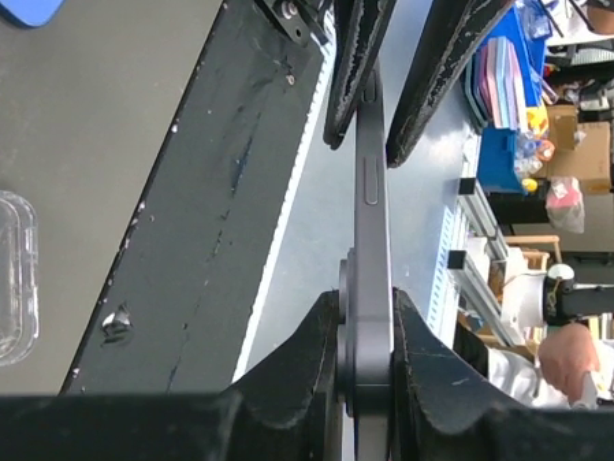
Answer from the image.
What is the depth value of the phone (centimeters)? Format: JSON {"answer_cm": 12.4}
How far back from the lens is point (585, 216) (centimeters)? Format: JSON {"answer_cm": 448.8}
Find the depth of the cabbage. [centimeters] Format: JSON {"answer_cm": null}
